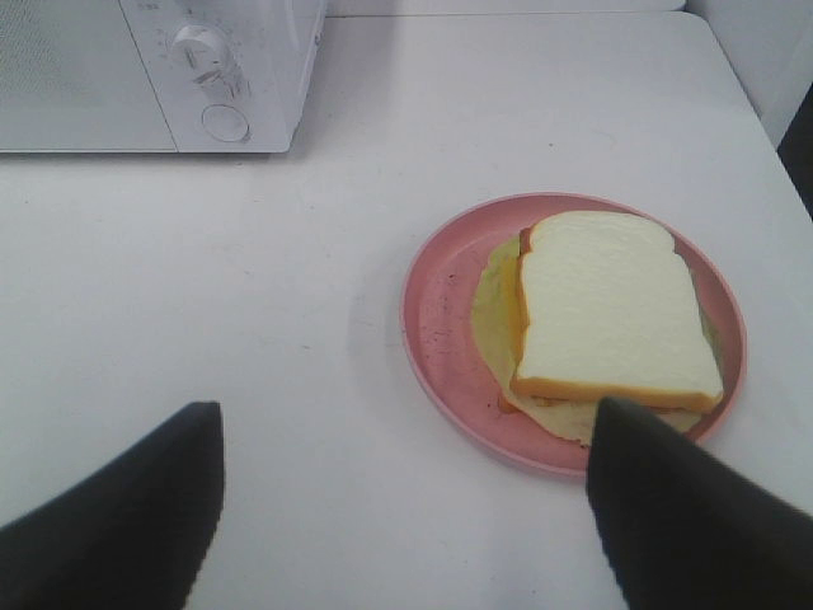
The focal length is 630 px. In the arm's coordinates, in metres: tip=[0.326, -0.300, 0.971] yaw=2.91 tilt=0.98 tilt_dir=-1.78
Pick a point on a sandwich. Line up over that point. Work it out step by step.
Sandwich: pixel (614, 317)
Spot straight below the gripper: below the image
Offset right in the image ≈ 0.118 m
Offset up in the image ≈ 0.149 m
Image right, in the arm's axes = (cos(yaw), sin(yaw)) = (cos(2.91), sin(2.91)) = (-0.973, 0.230)
Image up, in the arm's axes = (-sin(yaw), cos(yaw)) = (-0.230, -0.973)
Move = offset right * image right + offset up * image up = 0.118 * (-0.973, 0.230) + 0.149 * (-0.230, -0.973) = (-0.149, -0.118) m
New position = tip + move = (0.326, -0.300) + (-0.149, -0.118) = (0.177, -0.418) m
Length of the move = sqrt((-0.149)^2 + (-0.118)^2) = 0.190 m
Lined up already (within 0.02 m)? 0.190 >= 0.02, so no
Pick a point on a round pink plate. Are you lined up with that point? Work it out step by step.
Round pink plate: pixel (440, 311)
Spot straight below the gripper: below the image
Offset right in the image ≈ 0.021 m
Offset up in the image ≈ 0.187 m
Image right, in the arm's axes = (cos(yaw), sin(yaw)) = (cos(2.91), sin(2.91)) = (-0.973, 0.230)
Image up, in the arm's axes = (-sin(yaw), cos(yaw)) = (-0.230, -0.973)
Move = offset right * image right + offset up * image up = 0.021 * (-0.973, 0.230) + 0.187 * (-0.230, -0.973) = (-0.063, -0.177) m
New position = tip + move = (0.326, -0.300) + (-0.063, -0.177) = (0.263, -0.477) m
Length of the move = sqrt((-0.063)^2 + (-0.177)^2) = 0.188 m
Lined up (within 0.02 m)? 0.188 >= 0.02, so no
